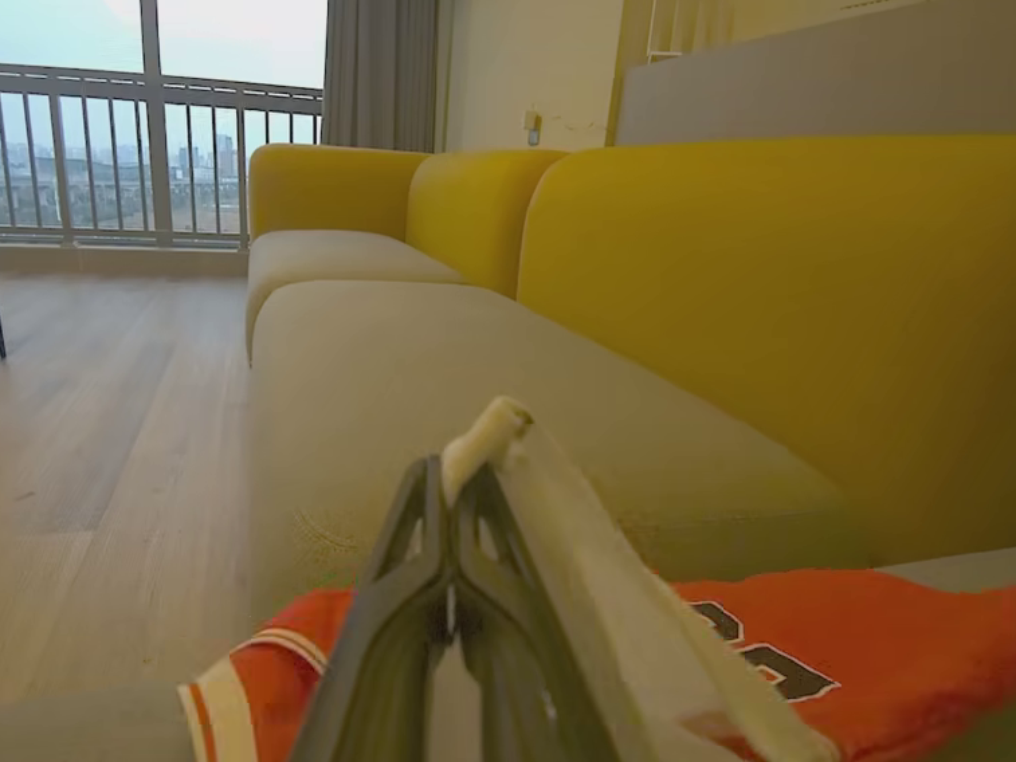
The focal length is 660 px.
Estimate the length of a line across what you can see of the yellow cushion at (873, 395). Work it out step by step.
Actual span ≈ 43.4 cm
Edges: (871, 138), (875, 541)
Span in the image = √((875 - 871)² + (541 - 138)²) = 403 px
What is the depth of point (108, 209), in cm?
338.0
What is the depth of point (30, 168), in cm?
322.3
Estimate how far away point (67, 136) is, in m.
3.217
